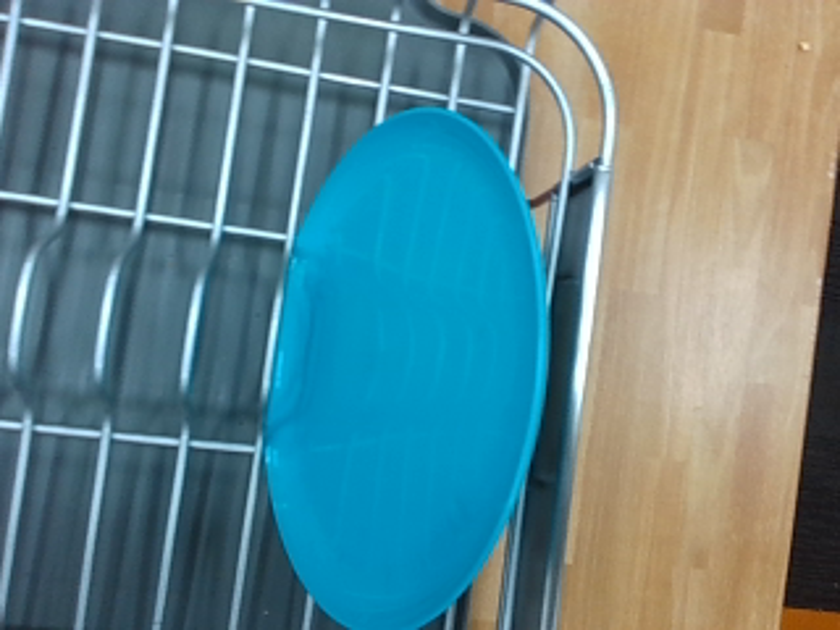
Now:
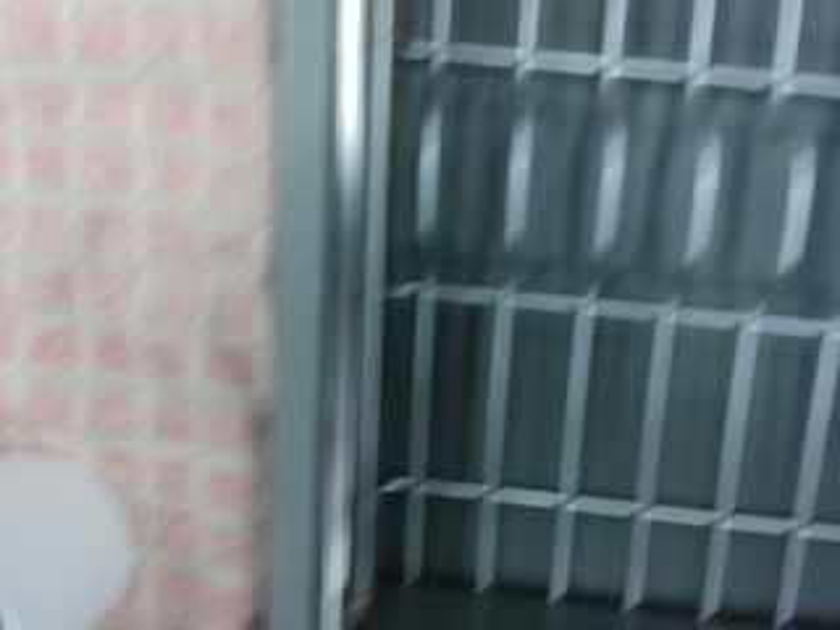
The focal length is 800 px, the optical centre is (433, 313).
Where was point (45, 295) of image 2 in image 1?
out of view
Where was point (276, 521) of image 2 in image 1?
out of view
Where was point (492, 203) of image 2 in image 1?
out of view
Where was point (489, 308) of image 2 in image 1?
out of view
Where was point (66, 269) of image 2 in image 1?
out of view
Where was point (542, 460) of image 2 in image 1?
out of view
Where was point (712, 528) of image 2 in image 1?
out of view
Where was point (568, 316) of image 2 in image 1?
out of view
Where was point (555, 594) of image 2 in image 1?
out of view
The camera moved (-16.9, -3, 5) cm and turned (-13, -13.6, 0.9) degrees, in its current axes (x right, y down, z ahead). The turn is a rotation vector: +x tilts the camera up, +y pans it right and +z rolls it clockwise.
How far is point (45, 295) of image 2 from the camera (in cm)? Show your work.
Same point in image 1: out of view, so can't triangulate
Depth by eye ≈ 27.6 cm
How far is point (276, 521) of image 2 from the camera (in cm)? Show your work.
Same point in image 1: out of view, so can't triangulate
Depth by eye ≈ 25.8 cm
